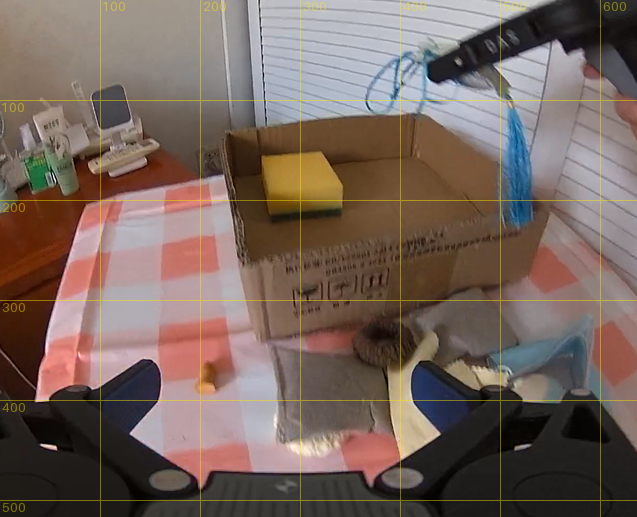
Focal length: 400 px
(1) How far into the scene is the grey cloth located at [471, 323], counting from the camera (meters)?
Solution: 0.272
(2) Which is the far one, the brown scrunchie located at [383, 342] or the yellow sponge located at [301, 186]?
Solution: yellow sponge
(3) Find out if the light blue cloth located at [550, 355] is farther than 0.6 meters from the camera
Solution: No.
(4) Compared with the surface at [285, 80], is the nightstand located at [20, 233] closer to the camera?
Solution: Yes.
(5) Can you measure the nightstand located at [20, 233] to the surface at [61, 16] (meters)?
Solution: 0.496
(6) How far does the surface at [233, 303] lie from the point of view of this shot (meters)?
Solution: 0.314
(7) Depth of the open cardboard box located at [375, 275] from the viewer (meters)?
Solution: 0.267
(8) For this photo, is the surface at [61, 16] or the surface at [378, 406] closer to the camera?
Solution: surface at [378, 406]
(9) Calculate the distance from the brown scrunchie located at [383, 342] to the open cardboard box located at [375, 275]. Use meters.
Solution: 0.045
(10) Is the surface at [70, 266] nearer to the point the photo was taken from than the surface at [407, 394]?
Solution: No.
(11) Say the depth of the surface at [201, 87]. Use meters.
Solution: 0.913
